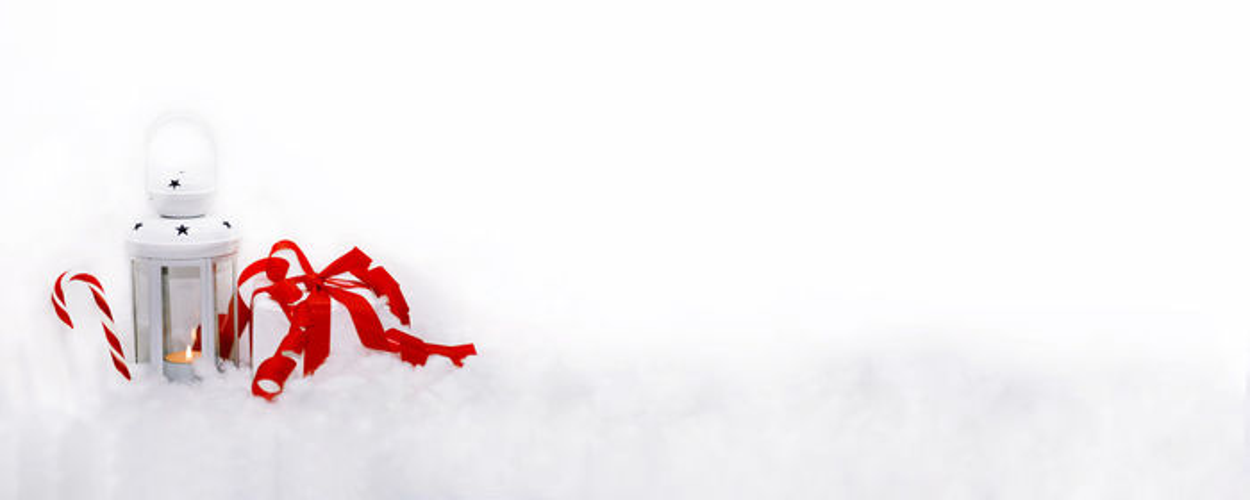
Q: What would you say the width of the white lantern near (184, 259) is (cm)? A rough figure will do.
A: 9
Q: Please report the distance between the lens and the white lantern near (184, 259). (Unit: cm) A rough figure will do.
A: 182
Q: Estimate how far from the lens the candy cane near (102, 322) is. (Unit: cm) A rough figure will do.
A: 188
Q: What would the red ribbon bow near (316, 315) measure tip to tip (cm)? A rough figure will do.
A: 21
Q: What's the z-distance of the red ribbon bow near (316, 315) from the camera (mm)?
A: 1831
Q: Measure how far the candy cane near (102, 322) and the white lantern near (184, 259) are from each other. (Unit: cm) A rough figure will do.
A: 12
